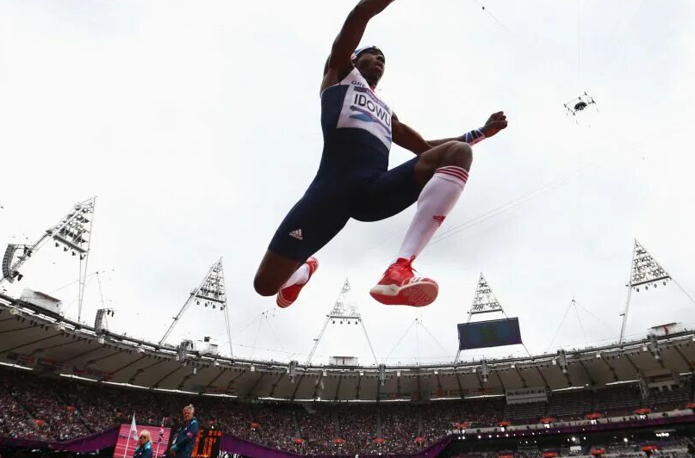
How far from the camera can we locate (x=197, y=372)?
34704 mm

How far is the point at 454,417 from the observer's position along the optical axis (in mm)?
37961

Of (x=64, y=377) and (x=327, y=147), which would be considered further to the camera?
(x=64, y=377)

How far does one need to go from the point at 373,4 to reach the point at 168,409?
37264 millimetres

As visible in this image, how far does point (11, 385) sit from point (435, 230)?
1350 inches

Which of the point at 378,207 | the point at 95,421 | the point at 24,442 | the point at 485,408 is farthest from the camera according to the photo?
the point at 485,408

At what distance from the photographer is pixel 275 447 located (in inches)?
1381

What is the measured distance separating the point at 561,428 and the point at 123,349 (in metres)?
28.4

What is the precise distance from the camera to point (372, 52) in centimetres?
432

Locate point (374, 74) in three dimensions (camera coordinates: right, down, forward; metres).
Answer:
(0.27, -1.46, 4.28)

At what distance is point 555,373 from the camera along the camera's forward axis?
3440 cm

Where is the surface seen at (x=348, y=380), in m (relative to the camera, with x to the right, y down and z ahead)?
(0.34, 11.59, 37.39)

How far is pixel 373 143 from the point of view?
395 cm

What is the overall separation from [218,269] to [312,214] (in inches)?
1027

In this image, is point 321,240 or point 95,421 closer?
point 321,240

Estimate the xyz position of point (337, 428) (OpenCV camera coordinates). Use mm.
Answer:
(-515, 15473, 38372)

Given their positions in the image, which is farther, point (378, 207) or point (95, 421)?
point (95, 421)

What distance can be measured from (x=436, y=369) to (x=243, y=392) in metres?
15.0

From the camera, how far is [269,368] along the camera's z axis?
1388 inches

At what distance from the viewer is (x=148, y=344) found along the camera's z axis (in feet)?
99.6

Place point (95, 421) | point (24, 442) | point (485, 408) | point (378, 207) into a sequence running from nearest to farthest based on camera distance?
point (378, 207)
point (24, 442)
point (95, 421)
point (485, 408)

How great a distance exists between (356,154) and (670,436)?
34.3 metres

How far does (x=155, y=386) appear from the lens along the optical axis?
1421 inches
